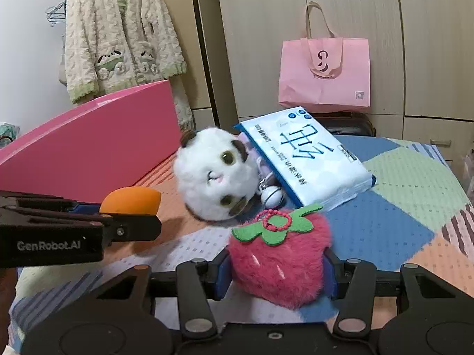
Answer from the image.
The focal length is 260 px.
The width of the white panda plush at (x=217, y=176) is 0.063 metres.
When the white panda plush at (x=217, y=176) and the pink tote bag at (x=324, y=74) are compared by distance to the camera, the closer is the white panda plush.
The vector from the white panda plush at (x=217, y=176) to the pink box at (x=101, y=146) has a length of 0.168 metres.
